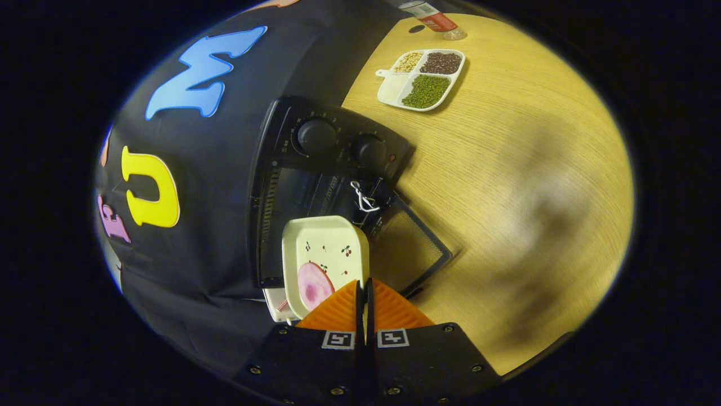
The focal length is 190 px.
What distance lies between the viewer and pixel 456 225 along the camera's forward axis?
18.3 cm

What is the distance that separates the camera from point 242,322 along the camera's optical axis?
2.433 ft

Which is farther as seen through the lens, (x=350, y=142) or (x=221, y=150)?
(x=221, y=150)

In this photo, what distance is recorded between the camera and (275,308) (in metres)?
0.334

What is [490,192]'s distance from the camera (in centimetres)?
15.2

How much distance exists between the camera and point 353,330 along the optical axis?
0.237 feet

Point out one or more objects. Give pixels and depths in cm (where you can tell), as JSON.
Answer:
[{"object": "bottle", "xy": [431, 14]}, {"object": "wooden table", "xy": [535, 169]}, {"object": "black electric oven", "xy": [332, 152], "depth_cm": 17.5}, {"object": "cream square plate", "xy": [329, 245], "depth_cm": 18.0}]

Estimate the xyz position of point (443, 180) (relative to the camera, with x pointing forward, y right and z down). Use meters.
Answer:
(0.197, 0.096, -0.035)

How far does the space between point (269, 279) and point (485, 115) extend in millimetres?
409

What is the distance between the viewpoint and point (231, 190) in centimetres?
46.9

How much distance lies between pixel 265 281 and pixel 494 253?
0.329m

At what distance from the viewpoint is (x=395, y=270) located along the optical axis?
0.214m

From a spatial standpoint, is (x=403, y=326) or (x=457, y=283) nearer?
(x=403, y=326)

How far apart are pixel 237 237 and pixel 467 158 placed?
0.758 m

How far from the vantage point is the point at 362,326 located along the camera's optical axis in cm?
7.6

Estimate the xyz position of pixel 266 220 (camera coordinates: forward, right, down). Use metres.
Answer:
(0.191, -0.114, 0.019)

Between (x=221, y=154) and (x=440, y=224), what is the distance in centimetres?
52.0

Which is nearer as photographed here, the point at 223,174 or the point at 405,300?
the point at 405,300
